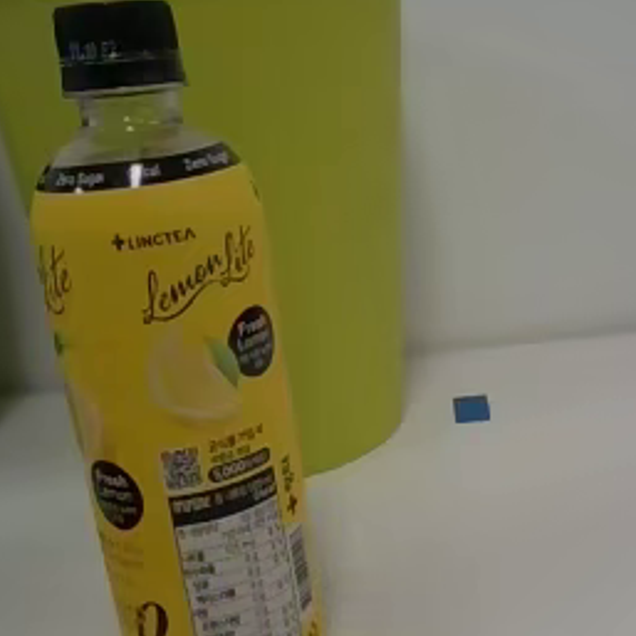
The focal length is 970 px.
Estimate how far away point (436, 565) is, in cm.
38.1
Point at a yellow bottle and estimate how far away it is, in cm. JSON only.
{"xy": [152, 263], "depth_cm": 24.6}
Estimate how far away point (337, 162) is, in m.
0.427
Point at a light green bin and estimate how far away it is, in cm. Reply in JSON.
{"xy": [305, 70], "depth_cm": 40.2}
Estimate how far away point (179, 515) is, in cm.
27.0
